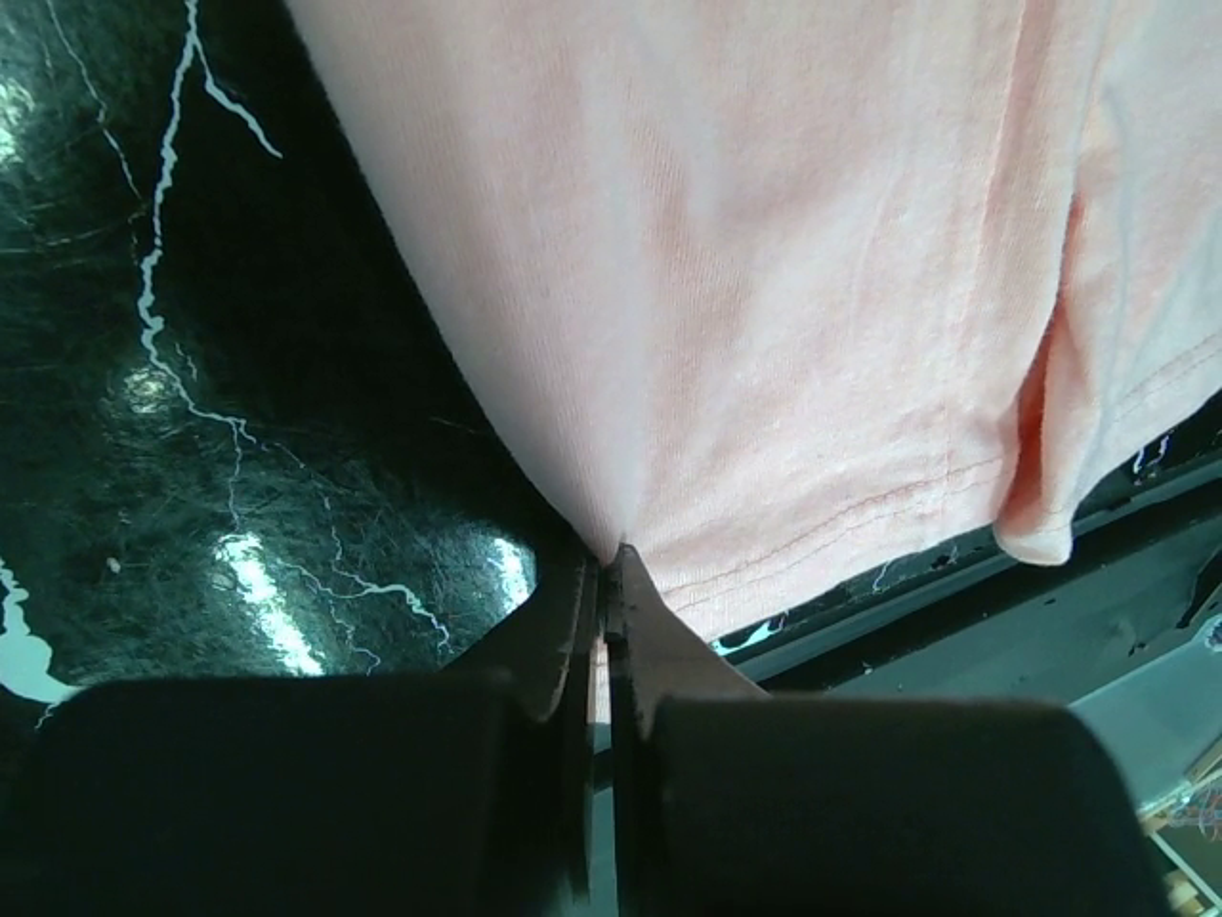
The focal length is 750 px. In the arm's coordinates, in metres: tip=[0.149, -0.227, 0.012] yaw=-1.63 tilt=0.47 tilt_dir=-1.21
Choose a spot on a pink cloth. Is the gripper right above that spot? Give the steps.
Pink cloth: at (812, 287)
Spot straight below the gripper: (604, 562)
Offset right in the picture ~ 0.036 m
Offset up in the picture ~ 0.054 m
Picture right, in the arm's axes = (cos(yaw), sin(yaw)) = (cos(-1.63), sin(-1.63)) = (-0.059, -0.998)
Picture up, in the arm's axes = (-sin(yaw), cos(yaw)) = (0.998, -0.059)
Move = offset right * picture right + offset up * picture up = 0.036 * (-0.059, -0.998) + 0.054 * (0.998, -0.059) = (0.052, -0.039) m
New position = tip + move = (0.149, -0.227) + (0.052, -0.039) = (0.201, -0.266) m
Distance to move = sqrt(0.052**2 + (-0.039)**2) = 0.065 m
Lined up (within 0.02 m)? 0.065 >= 0.02, so no
